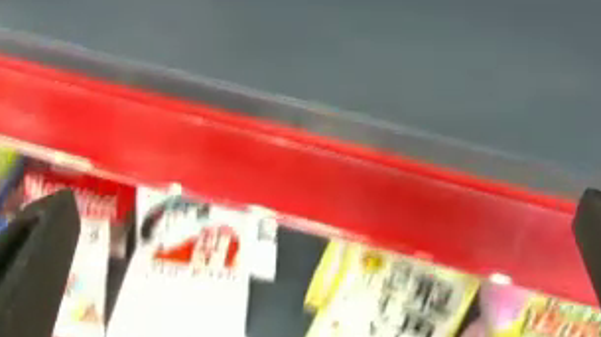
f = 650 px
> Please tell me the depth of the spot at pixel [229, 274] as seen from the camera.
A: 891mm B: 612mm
B
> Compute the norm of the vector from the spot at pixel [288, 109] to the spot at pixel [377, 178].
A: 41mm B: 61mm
A
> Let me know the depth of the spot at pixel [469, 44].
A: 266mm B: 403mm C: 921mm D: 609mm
A
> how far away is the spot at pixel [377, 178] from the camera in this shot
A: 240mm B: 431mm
A
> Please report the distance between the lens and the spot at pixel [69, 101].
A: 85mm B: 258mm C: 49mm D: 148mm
B
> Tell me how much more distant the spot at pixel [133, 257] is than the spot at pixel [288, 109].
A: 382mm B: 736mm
A
